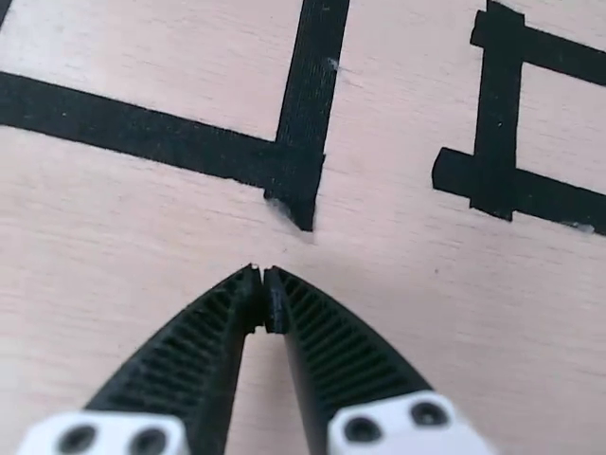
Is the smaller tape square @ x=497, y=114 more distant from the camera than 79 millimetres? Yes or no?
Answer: Yes.
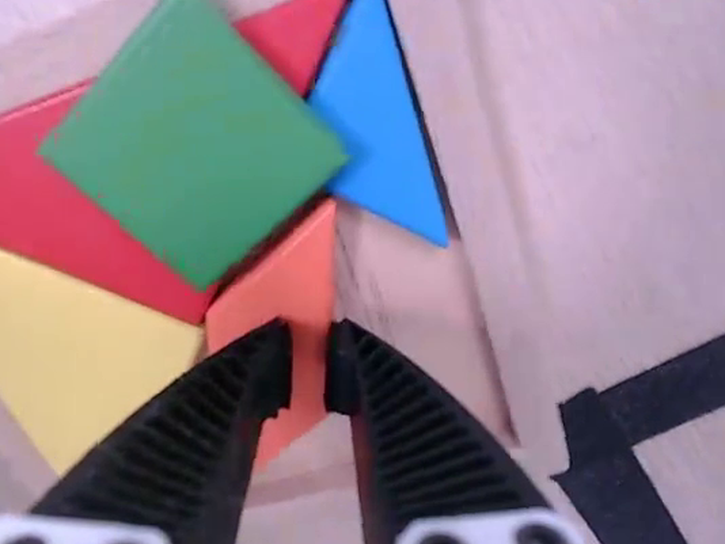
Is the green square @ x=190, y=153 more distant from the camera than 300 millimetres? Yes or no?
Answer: No.
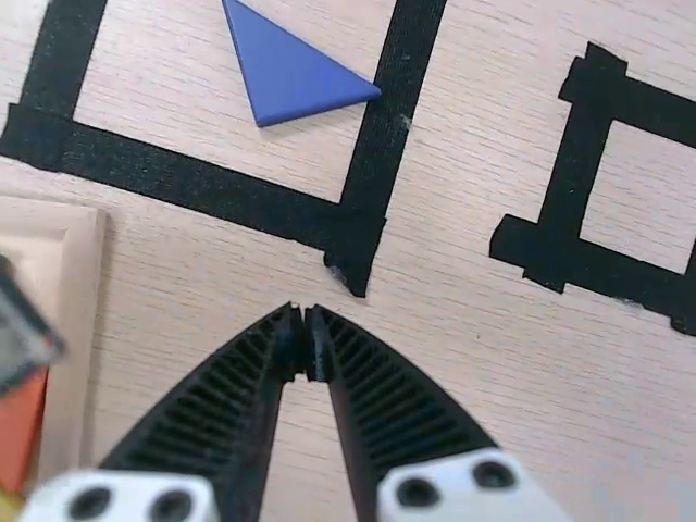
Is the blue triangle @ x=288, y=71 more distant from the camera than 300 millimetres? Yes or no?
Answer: No.
